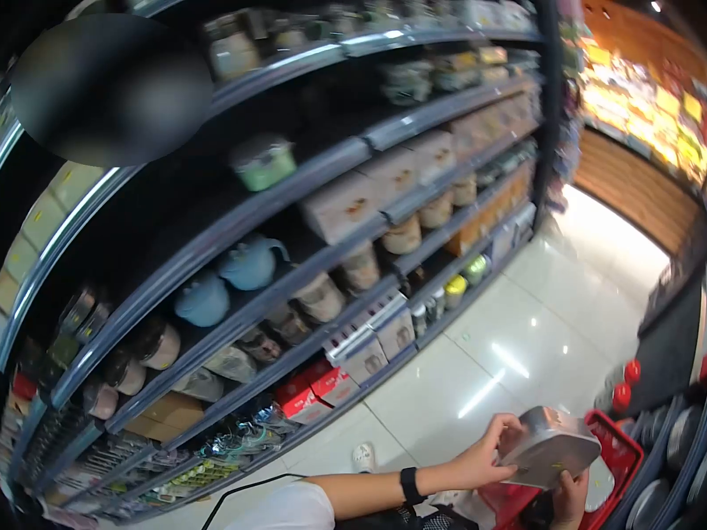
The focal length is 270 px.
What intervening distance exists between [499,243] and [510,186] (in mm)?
360

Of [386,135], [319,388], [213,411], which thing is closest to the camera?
[386,135]

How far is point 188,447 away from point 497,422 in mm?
1350

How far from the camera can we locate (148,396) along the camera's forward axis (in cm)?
57.7

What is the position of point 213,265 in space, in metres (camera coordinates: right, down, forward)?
(-0.367, -0.002, 0.650)

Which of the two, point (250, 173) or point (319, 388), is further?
point (319, 388)

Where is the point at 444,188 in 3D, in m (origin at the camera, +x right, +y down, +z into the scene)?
(0.326, -0.277, 0.915)

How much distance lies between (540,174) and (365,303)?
154.3 centimetres

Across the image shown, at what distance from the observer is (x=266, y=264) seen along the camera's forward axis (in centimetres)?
69.5

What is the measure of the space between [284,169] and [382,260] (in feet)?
1.711

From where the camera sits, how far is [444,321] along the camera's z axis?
5.043ft

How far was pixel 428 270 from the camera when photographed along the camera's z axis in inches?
49.06

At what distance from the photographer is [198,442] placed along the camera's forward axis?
0.923 meters

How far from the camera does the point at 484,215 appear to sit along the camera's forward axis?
1249 mm

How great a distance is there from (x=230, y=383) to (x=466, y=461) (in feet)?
2.806

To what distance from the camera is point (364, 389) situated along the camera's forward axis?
1.342 meters

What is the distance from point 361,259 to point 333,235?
0.176m

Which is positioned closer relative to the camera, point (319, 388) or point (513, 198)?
point (319, 388)

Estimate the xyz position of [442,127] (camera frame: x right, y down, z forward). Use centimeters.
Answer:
(28.4, -44.3, 75.8)

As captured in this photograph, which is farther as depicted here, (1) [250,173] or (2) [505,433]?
(1) [250,173]

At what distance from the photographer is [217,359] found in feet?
2.259

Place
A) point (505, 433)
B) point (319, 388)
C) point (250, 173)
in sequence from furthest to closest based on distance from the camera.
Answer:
1. point (319, 388)
2. point (250, 173)
3. point (505, 433)

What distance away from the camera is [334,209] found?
27.83 inches
